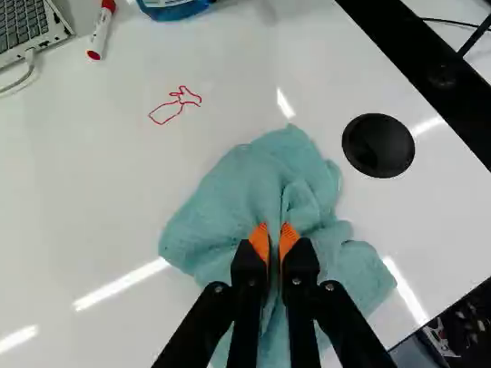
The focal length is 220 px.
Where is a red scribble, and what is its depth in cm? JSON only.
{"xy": [177, 102], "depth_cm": 29.3}
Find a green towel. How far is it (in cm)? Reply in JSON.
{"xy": [250, 181], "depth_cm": 21.8}
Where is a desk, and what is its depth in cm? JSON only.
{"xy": [77, 178], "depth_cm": 26.1}
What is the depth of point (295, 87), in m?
0.30
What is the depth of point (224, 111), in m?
0.29
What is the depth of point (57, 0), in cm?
35.8
